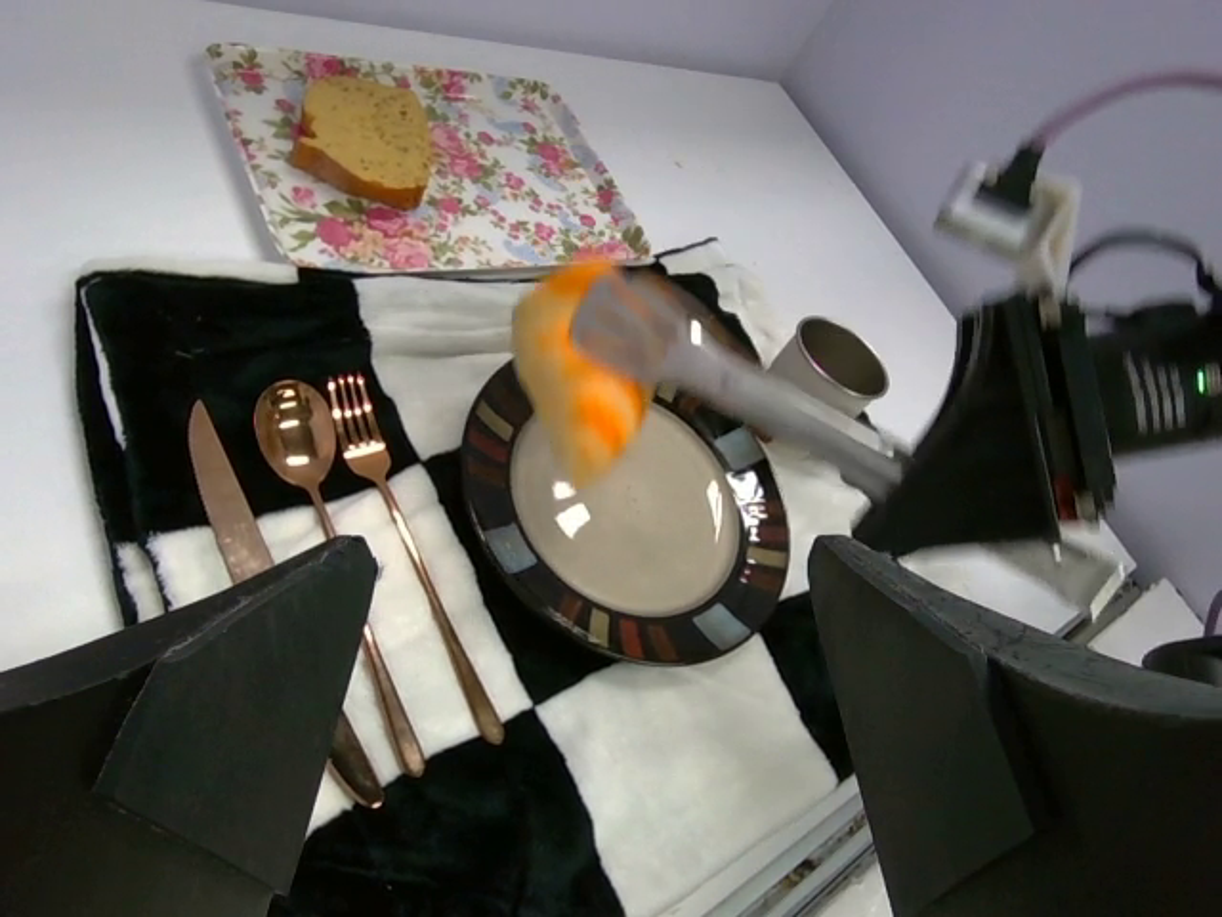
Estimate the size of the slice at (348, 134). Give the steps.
Actual size: about 8.6 cm
Endpoints: (301, 123), (431, 155)
Apparent size = sqrt((431 - 301)^2 + (155 - 123)^2) = 134 px
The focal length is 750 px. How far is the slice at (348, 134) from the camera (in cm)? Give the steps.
Depth = focal length * actual size / apparent size = 750 * 8.6 / 134 = 48.1 cm
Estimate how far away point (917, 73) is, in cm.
81.7
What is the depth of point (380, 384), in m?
0.429
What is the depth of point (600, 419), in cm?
34.0
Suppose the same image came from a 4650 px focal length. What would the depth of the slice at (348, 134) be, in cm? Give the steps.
Depth = focal length * actual size / apparent size = 4650 * 8.6 / 134 = 298.4 cm
